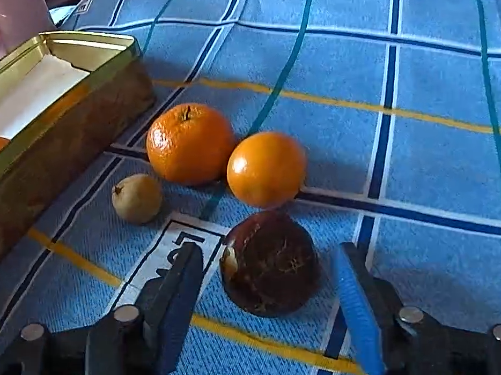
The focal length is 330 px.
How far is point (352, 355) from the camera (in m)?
0.11
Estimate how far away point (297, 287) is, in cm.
11.1
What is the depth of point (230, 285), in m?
0.11
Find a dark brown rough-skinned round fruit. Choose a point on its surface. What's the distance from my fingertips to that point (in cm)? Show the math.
Where the fingertips would meet: pixel (268, 256), depth: about 12.9 cm
Dark brown rough-skinned round fruit: pixel (270, 272), depth: about 10.9 cm
Forward = object depth - fingertip depth = 10.9 - 12.9 = -2.0 cm
Right of the fingertips: about 0.1 cm
Down from the fingertips: about 0.0 cm
Total distance = sqrt(forward^2 + right^2 + down^2) = sqrt((-2.0)^2 + 0.1^2 + 0.0^2) = 2.0 cm
